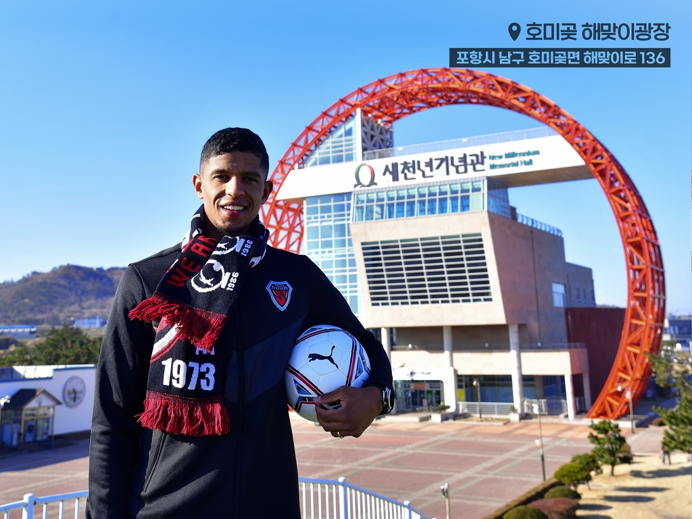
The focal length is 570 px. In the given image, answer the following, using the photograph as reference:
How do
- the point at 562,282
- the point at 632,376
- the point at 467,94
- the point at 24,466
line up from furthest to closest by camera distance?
the point at 562,282, the point at 467,94, the point at 632,376, the point at 24,466

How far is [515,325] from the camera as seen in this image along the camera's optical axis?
1854 inches

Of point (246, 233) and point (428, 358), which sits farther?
point (428, 358)

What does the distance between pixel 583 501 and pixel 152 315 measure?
26686 millimetres

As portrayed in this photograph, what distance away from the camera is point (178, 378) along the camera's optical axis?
2795 millimetres

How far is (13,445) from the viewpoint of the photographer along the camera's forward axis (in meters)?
36.5

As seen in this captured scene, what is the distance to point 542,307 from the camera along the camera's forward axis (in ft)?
169

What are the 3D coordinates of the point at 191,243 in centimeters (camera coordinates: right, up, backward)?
(-83, 9, -304)

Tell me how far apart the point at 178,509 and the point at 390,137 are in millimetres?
55124

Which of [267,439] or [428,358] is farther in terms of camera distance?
[428,358]

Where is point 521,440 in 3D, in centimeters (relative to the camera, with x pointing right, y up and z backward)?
(1148, -1188, -3709)

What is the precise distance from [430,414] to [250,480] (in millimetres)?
47774

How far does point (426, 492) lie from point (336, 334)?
23.2m

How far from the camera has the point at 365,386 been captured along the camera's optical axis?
319 cm

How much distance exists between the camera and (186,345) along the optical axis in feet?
9.18

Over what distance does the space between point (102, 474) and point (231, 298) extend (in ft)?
3.42

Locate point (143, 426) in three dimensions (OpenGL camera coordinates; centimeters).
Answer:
(-103, -85, -289)

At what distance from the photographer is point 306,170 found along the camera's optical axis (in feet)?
174

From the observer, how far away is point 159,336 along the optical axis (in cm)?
285

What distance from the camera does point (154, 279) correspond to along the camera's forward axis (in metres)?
2.98

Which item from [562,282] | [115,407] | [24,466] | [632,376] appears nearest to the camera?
[115,407]

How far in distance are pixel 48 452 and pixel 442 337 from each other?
3264cm

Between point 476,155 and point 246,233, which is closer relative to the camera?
point 246,233
